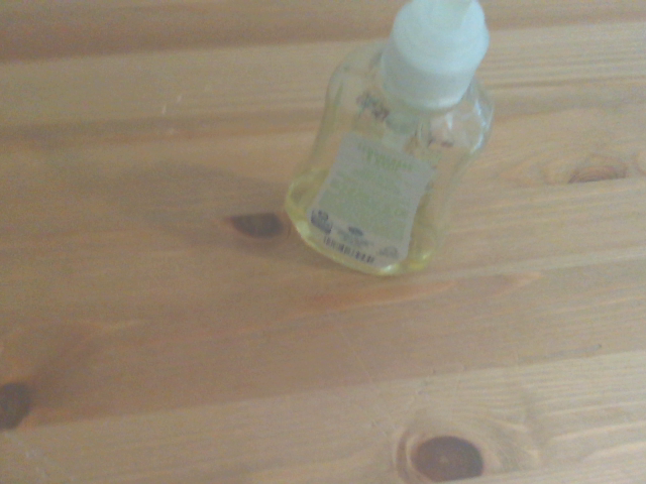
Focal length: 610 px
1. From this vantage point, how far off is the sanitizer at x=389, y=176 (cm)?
23.5 centimeters
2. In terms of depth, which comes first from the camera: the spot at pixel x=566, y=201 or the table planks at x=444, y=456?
the table planks at x=444, y=456
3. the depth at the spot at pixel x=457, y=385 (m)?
0.280 meters
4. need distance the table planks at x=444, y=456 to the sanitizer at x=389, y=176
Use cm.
12.6 centimeters
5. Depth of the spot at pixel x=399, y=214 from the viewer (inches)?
9.9 inches
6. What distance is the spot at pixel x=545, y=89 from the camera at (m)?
0.349 meters
